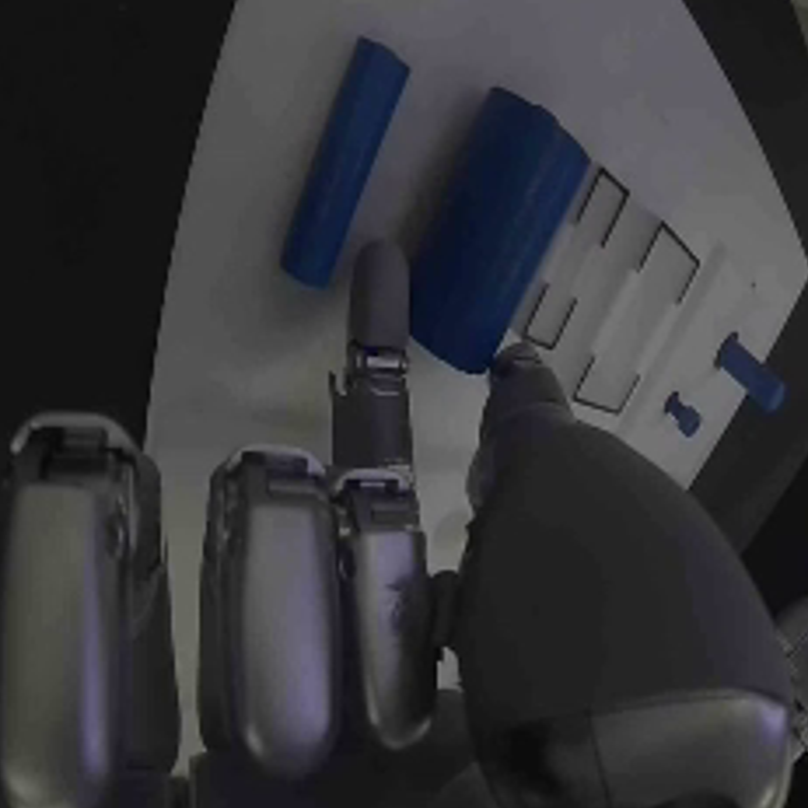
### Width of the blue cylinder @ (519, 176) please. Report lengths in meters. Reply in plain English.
To fit around the blue cylinder @ (519, 176), the fingers should spread 0.029 m.

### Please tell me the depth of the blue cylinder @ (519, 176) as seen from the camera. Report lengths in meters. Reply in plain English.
Looking through the camera, the blue cylinder @ (519, 176) is about 0.115 m away.

